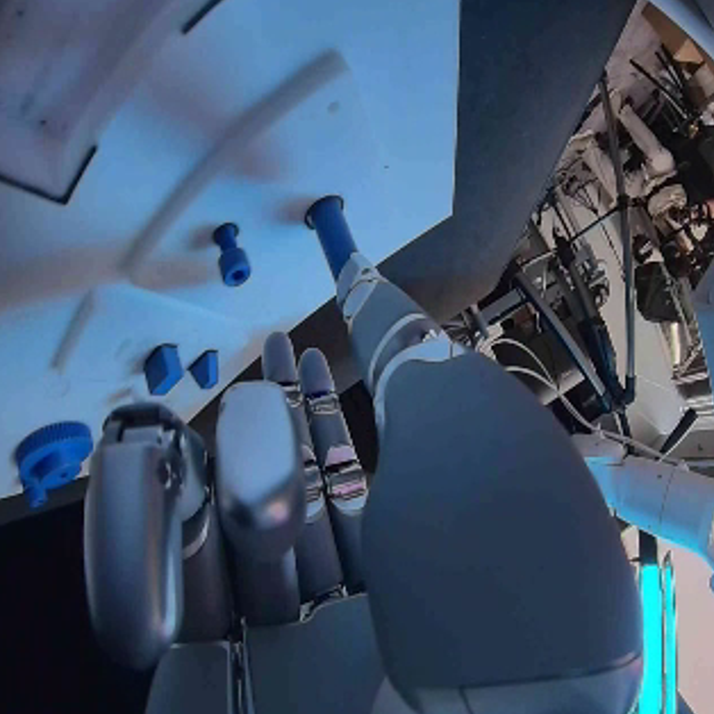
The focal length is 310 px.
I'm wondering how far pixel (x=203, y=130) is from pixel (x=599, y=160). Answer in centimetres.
278.2 centimetres.

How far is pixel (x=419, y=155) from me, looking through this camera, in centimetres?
16.4 centimetres.

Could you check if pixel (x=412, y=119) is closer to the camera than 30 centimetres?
Yes.

